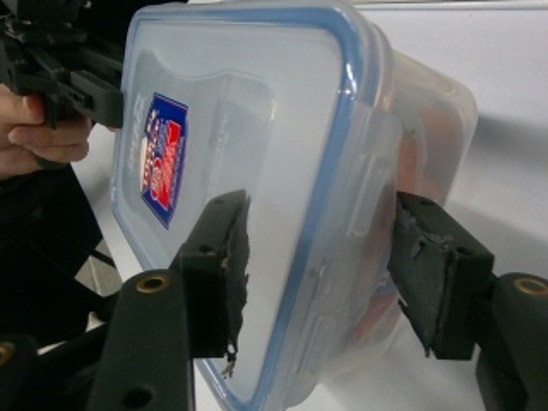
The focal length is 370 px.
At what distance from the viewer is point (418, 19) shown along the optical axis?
0.225m

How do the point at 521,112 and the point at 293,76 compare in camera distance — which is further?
the point at 521,112

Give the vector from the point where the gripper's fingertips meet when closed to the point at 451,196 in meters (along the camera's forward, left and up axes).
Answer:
(0.051, -0.067, 0.011)

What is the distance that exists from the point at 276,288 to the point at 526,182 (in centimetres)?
11.8

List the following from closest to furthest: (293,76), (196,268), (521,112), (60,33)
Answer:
1. (196,268)
2. (293,76)
3. (521,112)
4. (60,33)

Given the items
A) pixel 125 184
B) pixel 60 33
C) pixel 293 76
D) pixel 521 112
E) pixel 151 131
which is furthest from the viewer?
pixel 60 33

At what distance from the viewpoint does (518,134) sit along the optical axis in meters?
0.156

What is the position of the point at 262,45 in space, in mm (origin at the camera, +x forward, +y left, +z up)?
(100, 3, 43)

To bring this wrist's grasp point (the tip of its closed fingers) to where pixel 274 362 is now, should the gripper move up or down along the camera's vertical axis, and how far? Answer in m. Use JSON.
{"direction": "down", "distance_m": 0.031}

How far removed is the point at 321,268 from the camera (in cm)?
8.5

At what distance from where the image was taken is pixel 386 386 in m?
0.149

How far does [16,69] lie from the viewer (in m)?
0.230

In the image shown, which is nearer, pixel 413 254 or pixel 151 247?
pixel 413 254

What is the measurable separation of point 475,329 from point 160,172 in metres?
0.158

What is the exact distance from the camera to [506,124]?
0.161m

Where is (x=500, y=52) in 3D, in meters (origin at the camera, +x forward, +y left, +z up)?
(0.179, -0.112, 0.075)

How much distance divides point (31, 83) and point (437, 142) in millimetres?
242

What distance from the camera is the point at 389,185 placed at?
0.089m

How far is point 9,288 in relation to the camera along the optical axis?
0.461 metres

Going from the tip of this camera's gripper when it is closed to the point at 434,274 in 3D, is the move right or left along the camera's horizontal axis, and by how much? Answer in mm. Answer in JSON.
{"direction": "right", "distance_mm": 21}

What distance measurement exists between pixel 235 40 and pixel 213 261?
3.12 inches

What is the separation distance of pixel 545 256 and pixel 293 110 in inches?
4.29

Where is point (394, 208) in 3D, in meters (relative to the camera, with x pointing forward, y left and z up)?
(0.095, -0.031, -0.001)

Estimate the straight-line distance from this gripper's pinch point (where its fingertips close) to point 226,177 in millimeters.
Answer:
35

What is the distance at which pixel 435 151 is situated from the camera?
11.4cm

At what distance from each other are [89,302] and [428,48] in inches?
19.88
